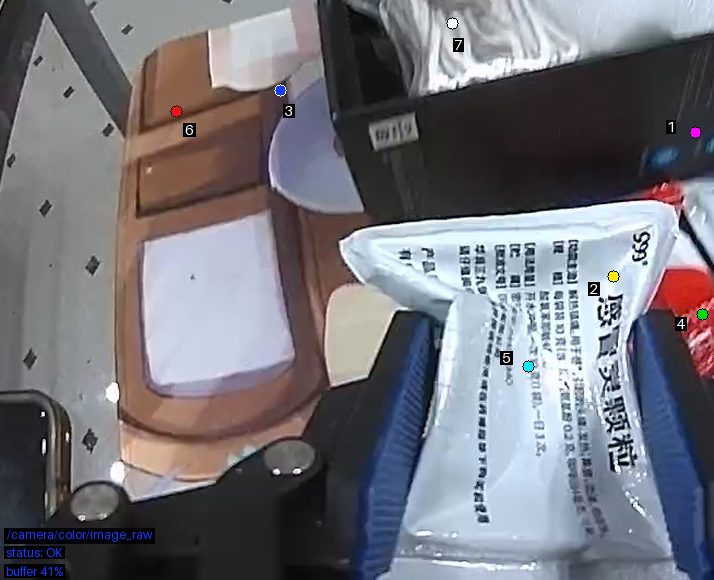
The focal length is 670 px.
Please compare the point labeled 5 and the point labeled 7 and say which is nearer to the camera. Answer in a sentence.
The point labeled 5 is closer to the camera.
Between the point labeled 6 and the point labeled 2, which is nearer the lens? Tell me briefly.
The point labeled 2, it seems.
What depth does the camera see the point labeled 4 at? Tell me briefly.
173 millimetres from the camera.
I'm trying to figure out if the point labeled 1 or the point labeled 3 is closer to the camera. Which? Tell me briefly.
The point labeled 1, it seems.
